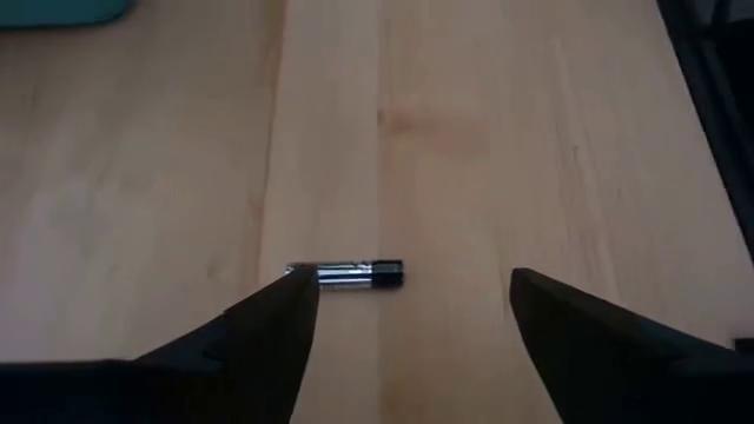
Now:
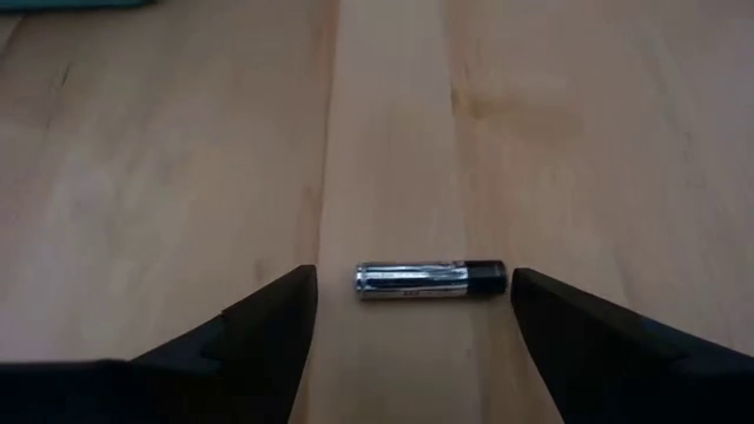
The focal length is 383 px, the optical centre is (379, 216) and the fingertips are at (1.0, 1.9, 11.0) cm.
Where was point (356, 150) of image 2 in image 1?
[294, 162]
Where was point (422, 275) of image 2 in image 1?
[337, 272]
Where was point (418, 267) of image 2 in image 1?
[334, 266]
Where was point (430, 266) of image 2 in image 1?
[344, 265]
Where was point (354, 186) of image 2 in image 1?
[290, 195]
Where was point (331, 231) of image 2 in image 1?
[270, 235]
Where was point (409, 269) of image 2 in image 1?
[327, 268]
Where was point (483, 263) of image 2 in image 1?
[386, 262]
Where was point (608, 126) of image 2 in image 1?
[509, 140]
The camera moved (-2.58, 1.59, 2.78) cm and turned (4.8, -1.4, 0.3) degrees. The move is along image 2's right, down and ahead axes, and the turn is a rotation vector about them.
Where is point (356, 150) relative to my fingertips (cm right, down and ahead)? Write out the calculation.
In image 1: (294, 162)
Lens distortion: small
With the camera's turn undone = (294, 162) rotated by (-4.8, 1.4, -0.3) degrees = (304, 195)
Parallax in x = 304 - 356 = -52 px
Pixels from centre = 304 - 379 = -75 px
Depth = (focal length × move right - pixels from centre × move ahead) / parallax = (383 × (-2.58) - (-75) × 2.78) / (-52) = (-988.14 - (-208.5)) / (-52) = -779.64 / (-52) = 15.0 cm
Right of the camera = (x - centre x) × depth / focal length = (356 - 379) × 15.0 / 383 = -0.9 cm
Down from the camera = (y - centre y) × depth / focal length = (150 - 216) × 15.0 / 383 = -2.6 cm
Offset = (right, down, depth) - fingertips = (-0.9, -2.6, 15.0) - (1.0, 1.9, 11.0) = (-1.9, -4.5, 4.0) cm
Is that point where the fingertips would close? no
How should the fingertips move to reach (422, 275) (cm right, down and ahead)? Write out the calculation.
In image 1: (337, 272)
Lens distortion: small
With the camera's turn undone = (337, 272) rotated by (-4.8, 1.4, -0.3) degrees = (346, 305)
Parallax in x = 346 - 422 = -76 px
Pixels from centre = 346 - 379 = -33 px
Depth = (focal length × move right - pixels from centre × move ahead) / parallax = (383 × (-2.58) - (-33) × 2.78) / (-76) = (-988.14 - (-91.74)) / (-76) = -896.4 / (-76) = 11.8 cm
Right of the camera = (x - centre x) × depth / focal length = (422 - 379) × 11.8 / 383 = 1.3 cm
Down from the camera = (y - centre y) × depth / focal length = (275 - 216) × 11.8 / 383 = 1.8 cm
Offset = (right, down, depth) - fingertips = (1.3, 1.8, 11.8) - (1.0, 1.9, 11.0) = (0.3, -0.1, 0.8) cm
Is that point where the fingertips would close? maybe
